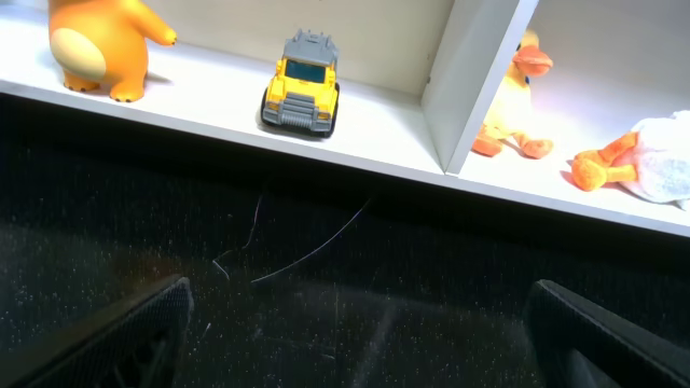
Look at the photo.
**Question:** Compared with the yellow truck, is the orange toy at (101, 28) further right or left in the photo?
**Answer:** left

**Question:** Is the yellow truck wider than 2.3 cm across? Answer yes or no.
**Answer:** yes

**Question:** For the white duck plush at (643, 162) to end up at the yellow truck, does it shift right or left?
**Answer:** left

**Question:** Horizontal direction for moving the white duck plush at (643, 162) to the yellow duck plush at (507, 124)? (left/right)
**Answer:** left

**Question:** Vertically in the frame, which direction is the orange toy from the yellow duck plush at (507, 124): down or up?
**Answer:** up

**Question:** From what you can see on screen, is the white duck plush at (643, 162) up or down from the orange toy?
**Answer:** down

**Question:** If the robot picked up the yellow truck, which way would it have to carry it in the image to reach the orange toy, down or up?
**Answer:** up

